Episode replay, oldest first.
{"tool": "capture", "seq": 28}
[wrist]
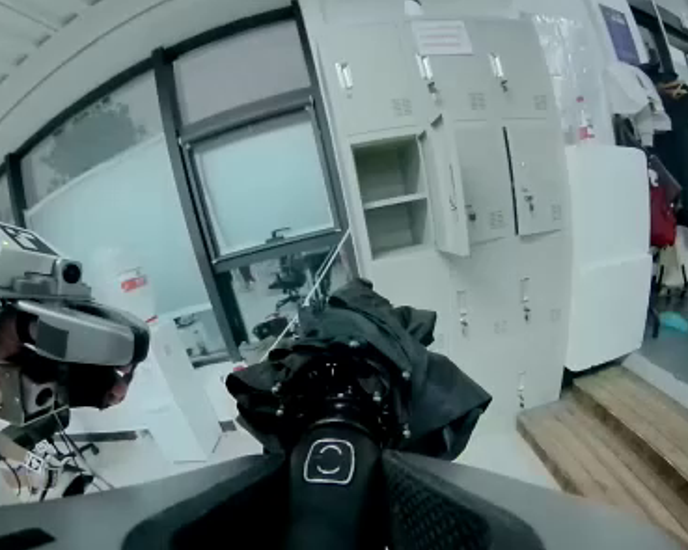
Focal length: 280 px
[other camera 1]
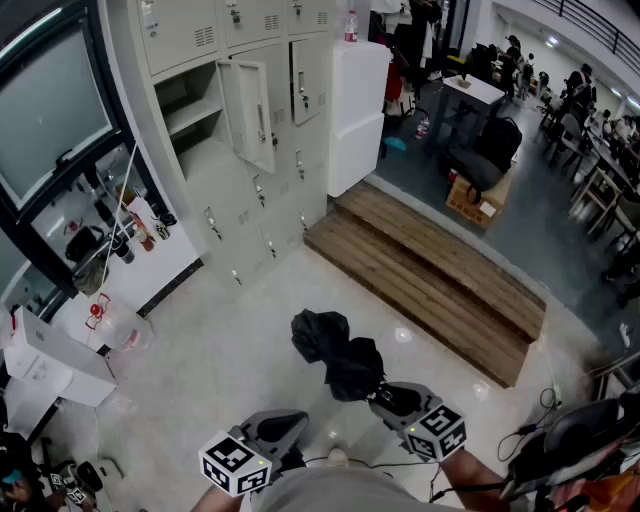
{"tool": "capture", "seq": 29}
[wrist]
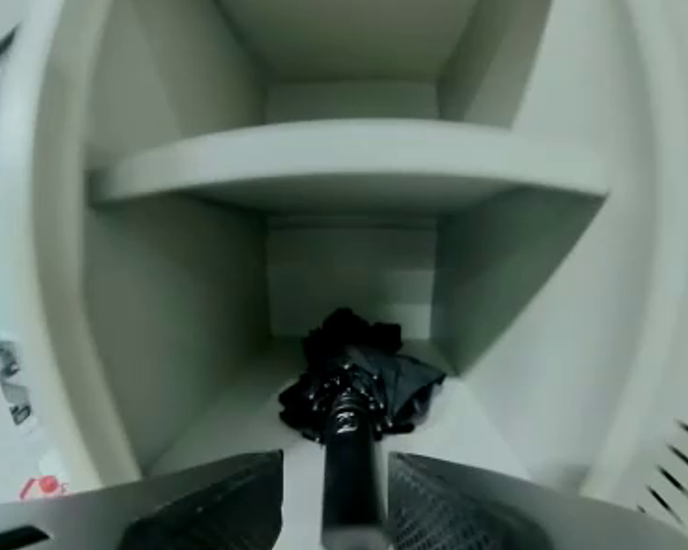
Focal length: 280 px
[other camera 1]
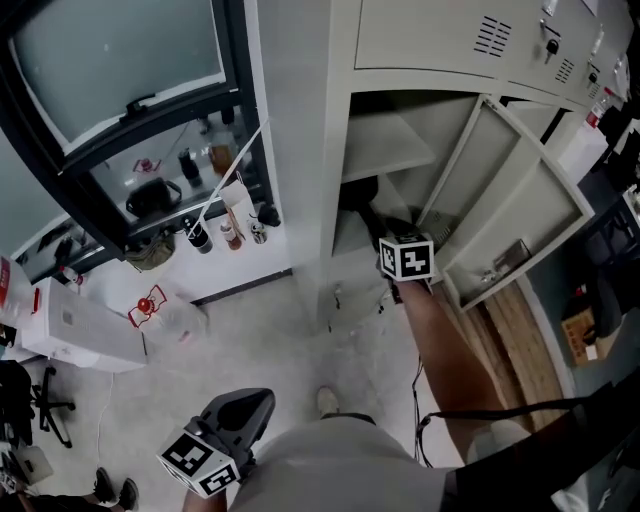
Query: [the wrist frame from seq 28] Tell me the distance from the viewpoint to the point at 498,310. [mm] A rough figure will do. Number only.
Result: 1070
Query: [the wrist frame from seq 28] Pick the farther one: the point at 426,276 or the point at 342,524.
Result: point at 426,276
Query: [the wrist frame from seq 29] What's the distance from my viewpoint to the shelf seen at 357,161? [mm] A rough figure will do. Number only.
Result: 131
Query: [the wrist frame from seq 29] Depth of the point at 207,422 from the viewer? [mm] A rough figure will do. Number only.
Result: 229
